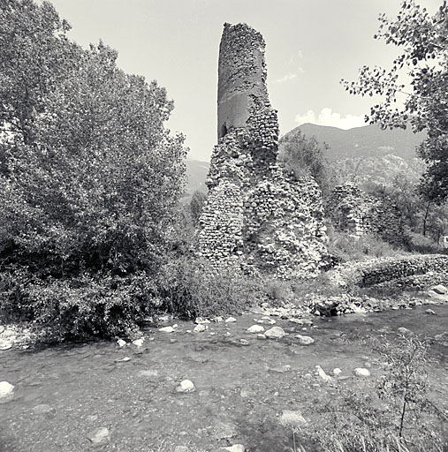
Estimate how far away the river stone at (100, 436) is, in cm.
369.7
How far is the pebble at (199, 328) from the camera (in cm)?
843.0
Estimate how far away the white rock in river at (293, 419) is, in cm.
400.8
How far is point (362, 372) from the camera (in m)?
5.352
